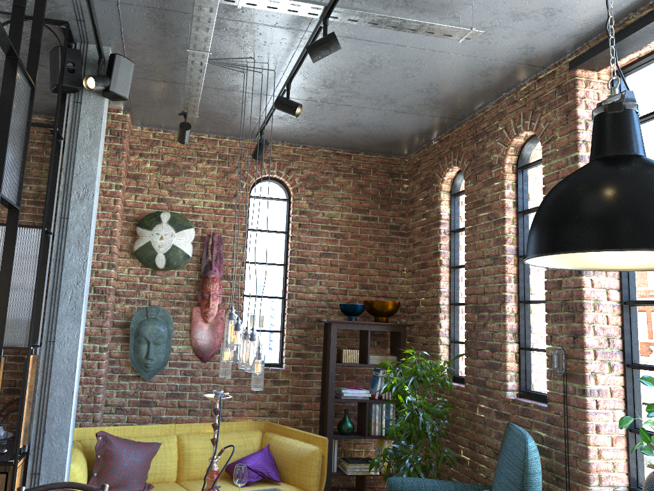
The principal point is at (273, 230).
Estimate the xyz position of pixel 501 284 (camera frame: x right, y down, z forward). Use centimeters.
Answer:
(158, 37, 390)

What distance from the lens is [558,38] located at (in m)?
3.24

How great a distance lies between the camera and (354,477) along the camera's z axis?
16.6 feet

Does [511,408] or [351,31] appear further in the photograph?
[511,408]

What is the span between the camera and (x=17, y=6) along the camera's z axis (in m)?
2.39

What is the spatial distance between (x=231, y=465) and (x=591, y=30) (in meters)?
3.87

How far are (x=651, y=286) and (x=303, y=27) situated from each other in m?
2.39

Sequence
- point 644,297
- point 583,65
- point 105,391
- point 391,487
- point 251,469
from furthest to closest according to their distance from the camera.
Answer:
1. point 105,391
2. point 251,469
3. point 391,487
4. point 583,65
5. point 644,297

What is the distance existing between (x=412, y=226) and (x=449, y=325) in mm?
1061

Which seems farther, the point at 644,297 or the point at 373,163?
the point at 373,163

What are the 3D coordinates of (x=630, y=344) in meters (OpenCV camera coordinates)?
(1.98, 0.63, 3.12)

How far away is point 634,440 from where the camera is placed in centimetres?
305

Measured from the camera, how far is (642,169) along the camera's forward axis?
151 centimetres

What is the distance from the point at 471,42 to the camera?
120 inches

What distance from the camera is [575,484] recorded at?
120 inches

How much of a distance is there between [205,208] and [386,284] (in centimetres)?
186

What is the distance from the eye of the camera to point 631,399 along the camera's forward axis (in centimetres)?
308

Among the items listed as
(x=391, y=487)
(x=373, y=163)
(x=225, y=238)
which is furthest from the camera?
(x=373, y=163)

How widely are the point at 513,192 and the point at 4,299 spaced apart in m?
3.29

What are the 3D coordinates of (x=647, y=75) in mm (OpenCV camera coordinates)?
(2107, -877, 3170)

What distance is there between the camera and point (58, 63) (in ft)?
11.1

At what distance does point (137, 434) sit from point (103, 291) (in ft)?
3.80

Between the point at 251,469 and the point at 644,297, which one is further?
the point at 251,469
